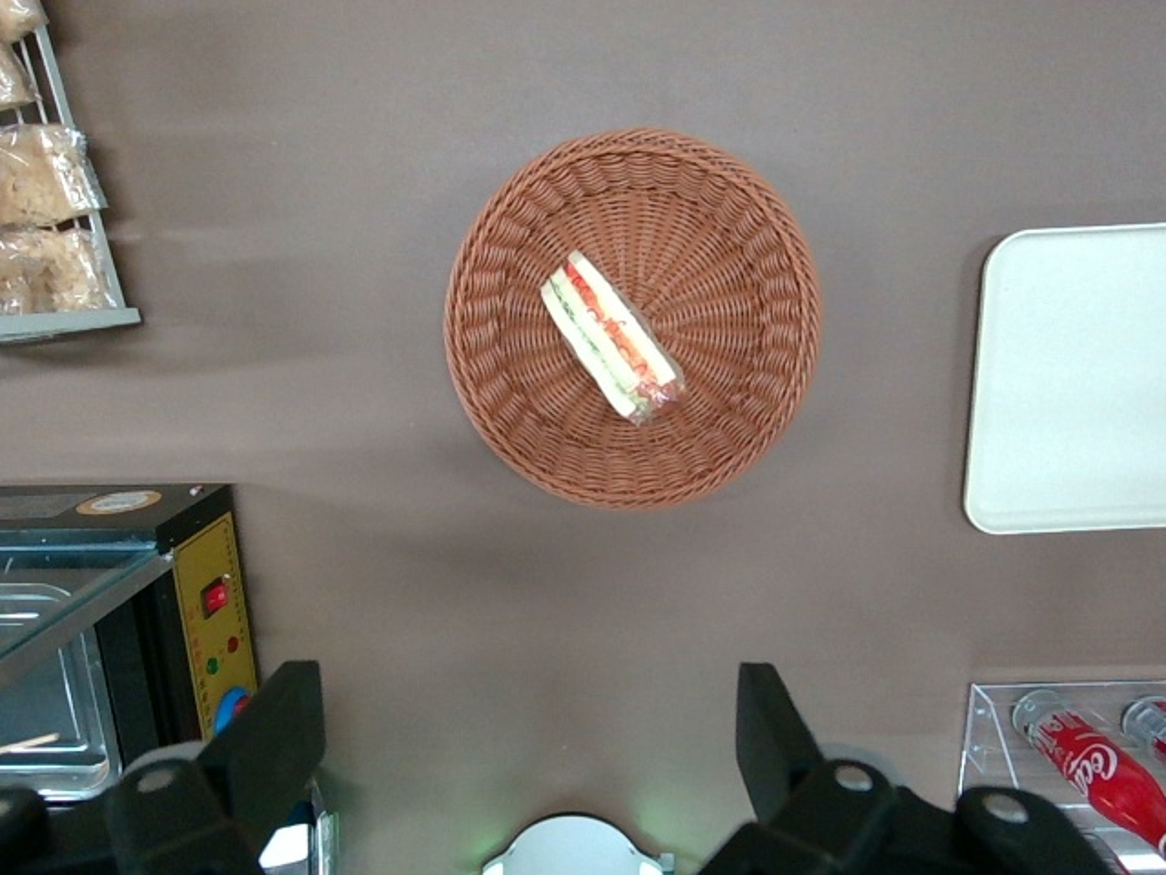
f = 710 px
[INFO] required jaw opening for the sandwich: 0.053 meters.
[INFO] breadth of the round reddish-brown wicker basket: 0.292 meters.
